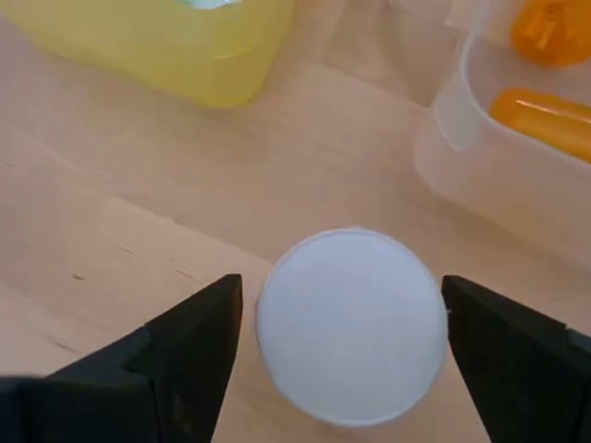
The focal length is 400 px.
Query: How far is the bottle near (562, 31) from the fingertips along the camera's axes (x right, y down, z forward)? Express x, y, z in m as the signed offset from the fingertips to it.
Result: (0.103, -0.105, 0.071)
